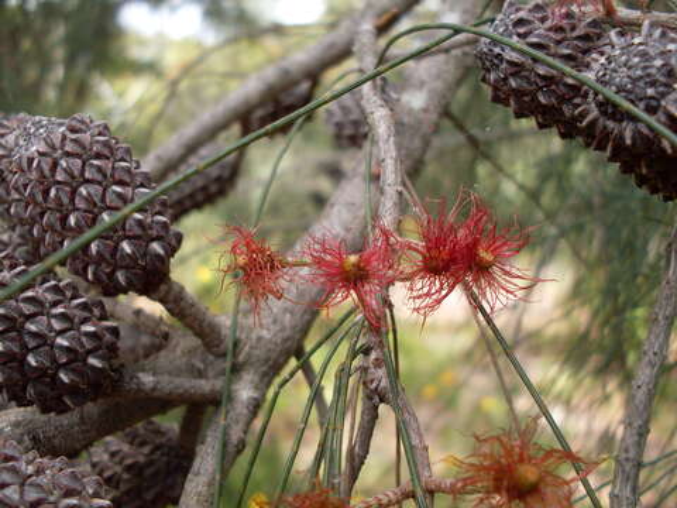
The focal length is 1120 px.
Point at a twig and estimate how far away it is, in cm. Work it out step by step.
Position in the image: (380, 127)
Opposite edges: (366, 19), (395, 226)
Apparent span = sqrt((395 - 366)^2 + (226 - 19)^2) = 209 px
Physical span ≈ 4.9 cm
Distance from the camera = focal length * physical span / apparent span = 1120 * 4.9 / 209 = 26.3 cm
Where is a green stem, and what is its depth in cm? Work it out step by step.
Position in the image: (308, 414)
Opposite edges: (275, 503), (354, 322)
Apparent span = sqrt((354 - 275)^2 + (503 - 322)^2) = 197 px
Physical span ≈ 3.9 cm
Distance from the camera = focal length * physical span / apparent span = 1120 * 3.9 / 197 = 22.2 cm
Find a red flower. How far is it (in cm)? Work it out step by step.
Position in the image: (433, 260)
Opposite edges: (423, 315), (444, 205)
Apparent span = sqrt((444 - 423)^2 + (315 - 205)^2) = 112 px
Physical span ≈ 2.4 cm
Distance from the camera = focal length * physical span / apparent span = 1120 * 2.4 / 112 = 24.0 cm
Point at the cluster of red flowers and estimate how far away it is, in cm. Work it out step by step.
Position in the image: (397, 261)
Opposite edges: (224, 273), (526, 242)
Apparent span = sqrt((526 - 224)^2 + (273 - 242)^2) = 304 px
Physical span ≈ 6.7 cm
Distance from the camera = focal length * physical span / apparent span = 1120 * 6.7 / 304 = 24.7 cm
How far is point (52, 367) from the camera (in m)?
0.253
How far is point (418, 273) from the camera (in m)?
0.243
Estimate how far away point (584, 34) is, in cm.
24.7
